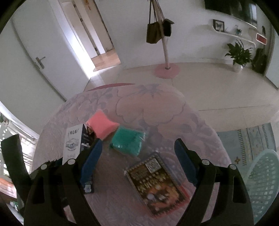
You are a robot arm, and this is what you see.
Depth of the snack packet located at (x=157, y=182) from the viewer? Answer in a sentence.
From the viewpoint of this photo, the snack packet located at (x=157, y=182) is 11.6 centimeters away.

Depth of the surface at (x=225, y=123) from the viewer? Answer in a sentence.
From the viewpoint of this photo, the surface at (x=225, y=123) is 77.6 centimeters away.

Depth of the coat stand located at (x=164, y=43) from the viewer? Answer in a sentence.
From the viewpoint of this photo, the coat stand located at (x=164, y=43) is 105.1 centimeters away.

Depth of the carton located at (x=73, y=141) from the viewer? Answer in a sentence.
From the viewpoint of this photo, the carton located at (x=73, y=141) is 16.8 centimeters away.

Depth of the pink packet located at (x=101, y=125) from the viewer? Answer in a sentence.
From the viewpoint of this photo, the pink packet located at (x=101, y=125) is 19.1 centimeters away.

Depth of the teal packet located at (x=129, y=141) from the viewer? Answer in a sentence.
From the viewpoint of this photo, the teal packet located at (x=129, y=141) is 15.1 centimeters away.

